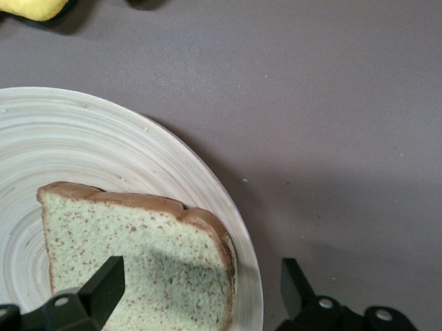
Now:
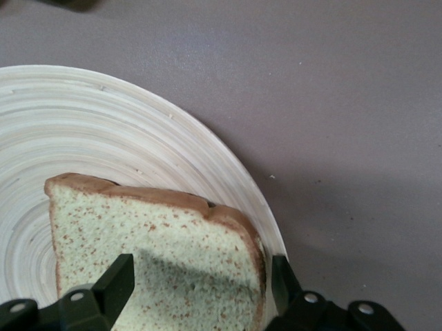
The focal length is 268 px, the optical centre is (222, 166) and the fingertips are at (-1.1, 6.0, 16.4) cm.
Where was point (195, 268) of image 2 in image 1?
[172, 265]
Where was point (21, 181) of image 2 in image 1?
[16, 190]
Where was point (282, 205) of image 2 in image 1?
[255, 206]
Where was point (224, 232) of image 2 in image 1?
[195, 232]
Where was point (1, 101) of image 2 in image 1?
out of view
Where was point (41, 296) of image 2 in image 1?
[38, 295]
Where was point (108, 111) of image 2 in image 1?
[91, 125]
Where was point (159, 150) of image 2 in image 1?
[139, 159]
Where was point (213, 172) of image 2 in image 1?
[186, 178]
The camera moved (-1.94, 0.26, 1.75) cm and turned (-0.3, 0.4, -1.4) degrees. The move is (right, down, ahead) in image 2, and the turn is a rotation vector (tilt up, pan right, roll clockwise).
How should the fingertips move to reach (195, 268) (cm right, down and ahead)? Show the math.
In image 1: (172, 265)
Lens distortion: small
Corrected for the turn = (172, 265) rotated by (0.3, -0.4, 1.4) degrees = (168, 262)
Shift in x = 168 − 195 = -27 px
Pixels from centre = 168 − 222 = -54 px
Depth = (focal length × move right − pixels from centre × move ahead) / shift = (268 × (-1.94) − (-54) × 1.75) / (-27) = (-519.92 − (-94.5)) / (-27) = -425.42 / (-27) = 15.8 cm
Right of the camera = (x − centre x) × depth / focal length = (195 − 222) × 15.8 / 268 = -1.6 cm
Down from the camera = (y − centre y) × depth / focal length = (268 − 166) × 15.8 / 268 = 6.0 cm
Offset = (right, down, depth) − fingertips = (-1.6, 6.0, 15.8) − (-1.1, 6.0, 16.4) = (-0.5, 0.0, -0.6) cm
If I closed now, would that point be between the fingertips? yes
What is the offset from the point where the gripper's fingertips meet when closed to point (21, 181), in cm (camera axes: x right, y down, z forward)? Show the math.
In image 1: (16, 190)
Lens distortion: small
Corrected for the turn = (16, 190) rotated by (0.3, -0.4, 1.4) degrees = (13, 184)
Shift in x = 13 − 21 = -8 px, too small to triangulate
Depth ≈ 18.5 cm
Right of the camera ≈ -14.1 cm
Down from the camera ≈ 1.1 cm
Offset = (right, down, depth) − fingertips = (-14.1, 1.1, 18.5) − (-1.1, 6.0, 16.4) = (-13.0, -4.9, 2.1) cm
If I closed now, would that point be between the fingertips? no
